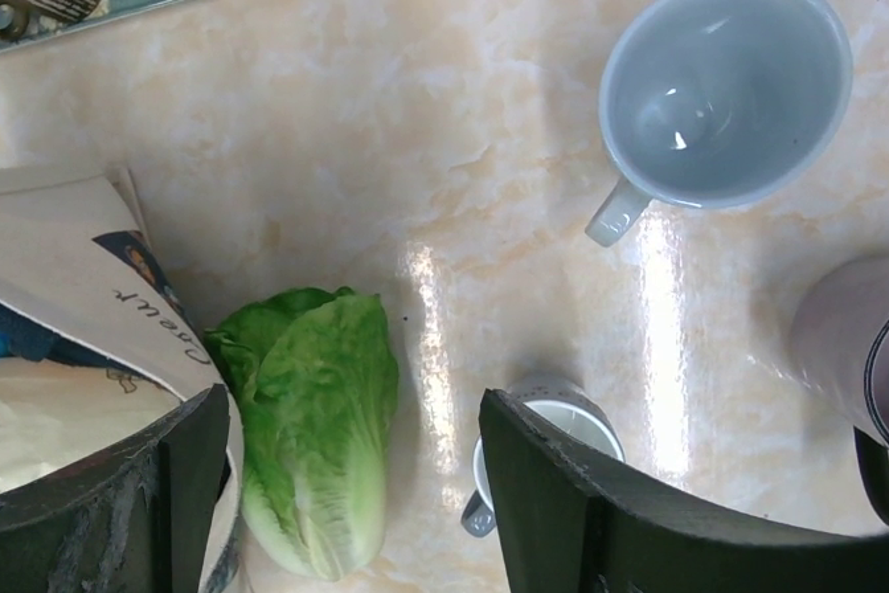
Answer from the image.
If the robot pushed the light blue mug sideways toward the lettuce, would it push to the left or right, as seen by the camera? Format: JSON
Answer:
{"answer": "left"}
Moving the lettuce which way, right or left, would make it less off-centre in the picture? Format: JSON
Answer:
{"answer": "right"}
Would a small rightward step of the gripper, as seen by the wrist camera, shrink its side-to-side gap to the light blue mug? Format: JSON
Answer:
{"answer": "yes"}
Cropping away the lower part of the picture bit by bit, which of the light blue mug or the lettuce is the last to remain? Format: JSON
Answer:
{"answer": "the light blue mug"}
